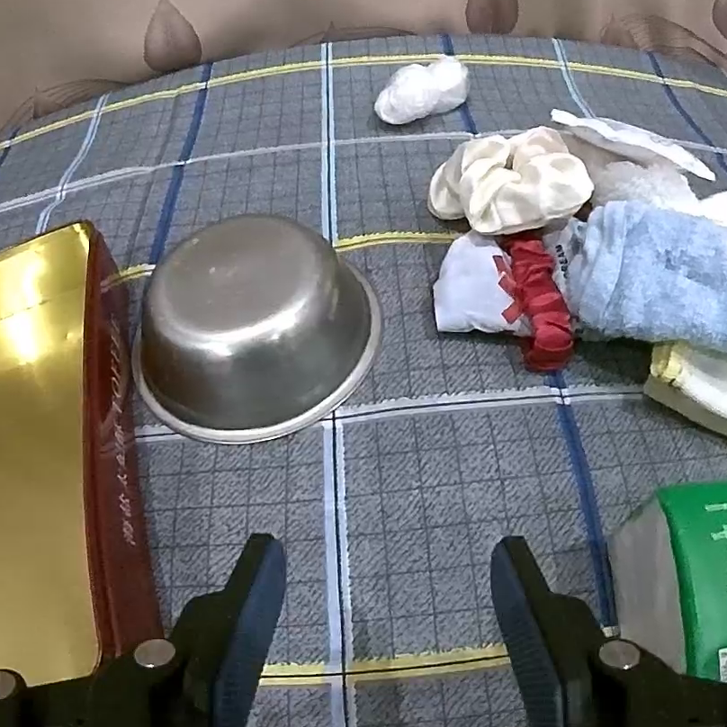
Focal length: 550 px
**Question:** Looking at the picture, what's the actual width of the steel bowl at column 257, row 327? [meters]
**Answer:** About 0.113 m.

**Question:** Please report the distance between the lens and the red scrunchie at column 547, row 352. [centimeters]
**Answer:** About 23.4 cm.

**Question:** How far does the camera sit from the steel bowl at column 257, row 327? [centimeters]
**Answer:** About 22.0 cm.

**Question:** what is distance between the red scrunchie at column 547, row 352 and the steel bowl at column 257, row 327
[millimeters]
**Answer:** About 124 mm.

